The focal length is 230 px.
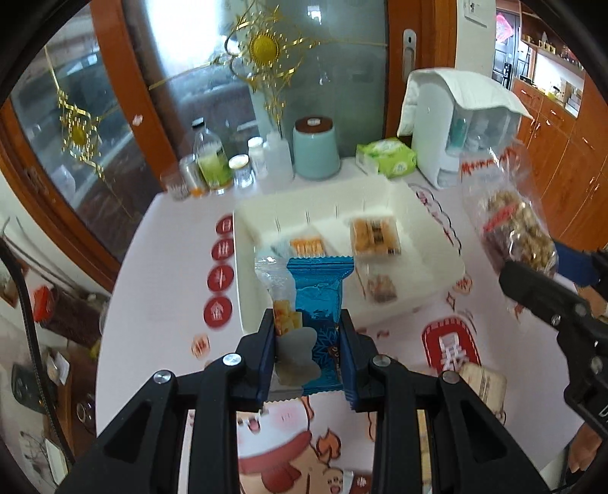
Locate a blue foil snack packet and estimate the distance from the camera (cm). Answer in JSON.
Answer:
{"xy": [321, 292], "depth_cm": 10.7}

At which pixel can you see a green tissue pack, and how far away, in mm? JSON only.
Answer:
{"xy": [387, 155], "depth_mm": 489}

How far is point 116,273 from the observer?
3.285ft

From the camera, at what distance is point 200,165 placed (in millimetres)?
501

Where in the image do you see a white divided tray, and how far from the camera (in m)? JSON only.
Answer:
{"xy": [418, 212], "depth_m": 0.368}

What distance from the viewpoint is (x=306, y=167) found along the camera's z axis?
0.530 m

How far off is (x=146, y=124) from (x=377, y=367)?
0.692 meters

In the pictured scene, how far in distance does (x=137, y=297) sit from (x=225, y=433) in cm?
50.3

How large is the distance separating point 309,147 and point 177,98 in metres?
0.372

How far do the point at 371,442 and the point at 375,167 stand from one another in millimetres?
538

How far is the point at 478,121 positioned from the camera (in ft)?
1.131

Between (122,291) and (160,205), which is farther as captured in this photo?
(160,205)

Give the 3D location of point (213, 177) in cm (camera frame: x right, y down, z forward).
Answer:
(-22.0, -20.0, 52.8)

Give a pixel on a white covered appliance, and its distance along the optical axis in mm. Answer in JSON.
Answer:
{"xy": [456, 133], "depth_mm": 419}

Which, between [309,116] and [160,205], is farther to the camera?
[160,205]

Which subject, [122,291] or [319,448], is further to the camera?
[122,291]

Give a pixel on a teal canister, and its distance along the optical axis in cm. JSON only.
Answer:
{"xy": [315, 148], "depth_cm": 48.4}

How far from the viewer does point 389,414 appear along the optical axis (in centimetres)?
5.2

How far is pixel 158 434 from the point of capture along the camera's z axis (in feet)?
0.130

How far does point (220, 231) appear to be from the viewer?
49.2 cm

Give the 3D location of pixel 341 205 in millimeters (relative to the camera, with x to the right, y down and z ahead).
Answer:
(77, -102, 448)

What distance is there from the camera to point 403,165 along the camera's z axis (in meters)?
0.505
